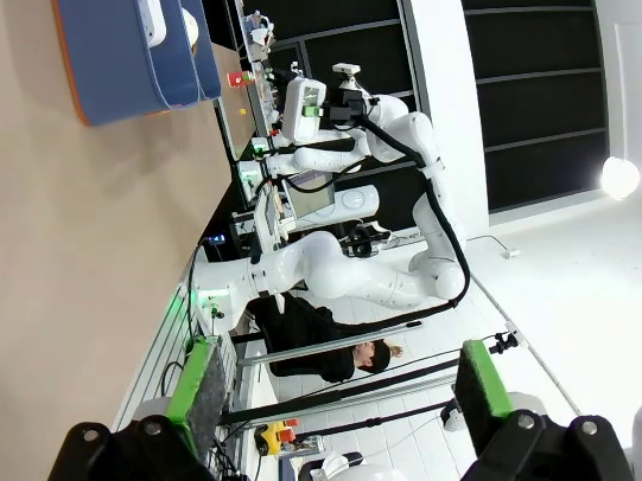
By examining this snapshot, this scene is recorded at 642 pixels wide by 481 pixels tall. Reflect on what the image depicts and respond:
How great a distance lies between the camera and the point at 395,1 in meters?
3.346

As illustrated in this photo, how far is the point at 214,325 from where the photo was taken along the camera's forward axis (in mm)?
1035

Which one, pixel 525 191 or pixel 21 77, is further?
pixel 525 191

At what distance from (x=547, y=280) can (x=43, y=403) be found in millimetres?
3330

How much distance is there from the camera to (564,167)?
3771mm

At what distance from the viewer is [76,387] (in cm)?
29.4

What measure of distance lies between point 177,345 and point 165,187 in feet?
1.254

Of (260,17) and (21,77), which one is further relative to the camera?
(260,17)

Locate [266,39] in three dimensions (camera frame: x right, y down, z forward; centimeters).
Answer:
(-46.9, -171.4, 337.9)

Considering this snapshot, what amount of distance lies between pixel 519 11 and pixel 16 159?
158.51 inches

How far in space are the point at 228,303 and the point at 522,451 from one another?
1.017 metres

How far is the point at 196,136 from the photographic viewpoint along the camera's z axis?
86.0 cm

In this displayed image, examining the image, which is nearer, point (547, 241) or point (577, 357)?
point (577, 357)

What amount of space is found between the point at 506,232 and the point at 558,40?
6.221 feet

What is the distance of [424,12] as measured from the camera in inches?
123.47

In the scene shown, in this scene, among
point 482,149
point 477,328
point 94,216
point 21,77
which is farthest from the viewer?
point 482,149

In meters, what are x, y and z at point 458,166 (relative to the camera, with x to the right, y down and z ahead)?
(1.227, -0.657, 3.661)

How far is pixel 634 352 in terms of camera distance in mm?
2093

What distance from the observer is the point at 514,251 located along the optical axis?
11.065 feet

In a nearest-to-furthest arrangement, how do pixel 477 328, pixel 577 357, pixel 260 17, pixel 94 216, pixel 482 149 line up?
pixel 94 216 → pixel 577 357 → pixel 477 328 → pixel 260 17 → pixel 482 149

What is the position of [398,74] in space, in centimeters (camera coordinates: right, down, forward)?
(69.3, -149.5, 362.5)

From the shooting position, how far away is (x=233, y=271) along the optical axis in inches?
42.54

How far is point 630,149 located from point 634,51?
38.43 inches
